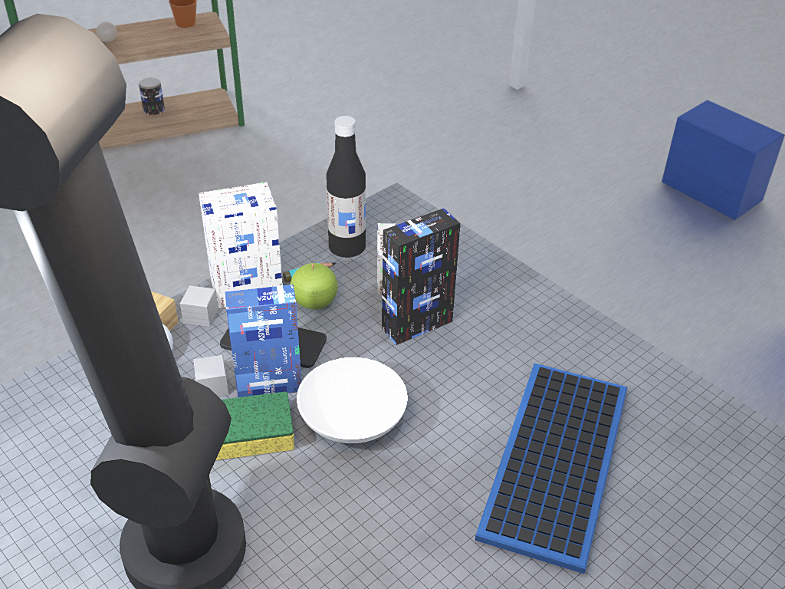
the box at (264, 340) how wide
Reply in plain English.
Measured across, the box at (264, 340) comes to 0.3 feet.
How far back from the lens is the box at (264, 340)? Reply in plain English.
Seen from the camera, the box at (264, 340) lies at a depth of 4.0 feet.
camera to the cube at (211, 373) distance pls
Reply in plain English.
The camera is separated from the cube at (211, 373) by 4.1 feet.
